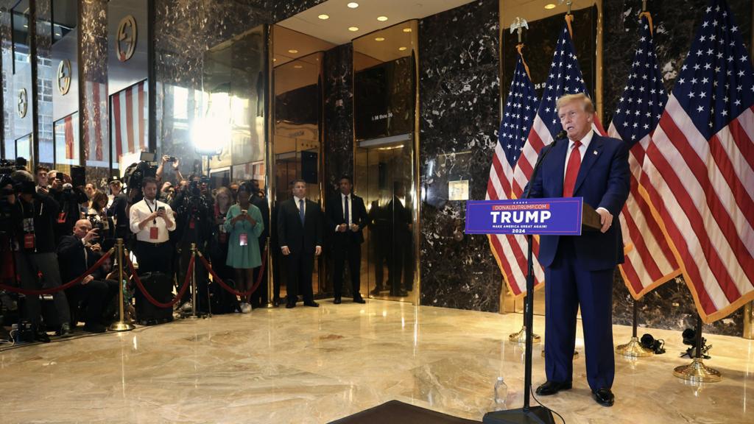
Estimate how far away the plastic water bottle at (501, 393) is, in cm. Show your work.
Opposite edges: (500, 376), (500, 409)
Real span: about 20.4 cm
Apparent span = 409 - 376 = 33 px
Focal length: about 520 px
Distance from the camera = focal length * real span / apparent span = 520 * 20.4 / 33 = 321.5 cm
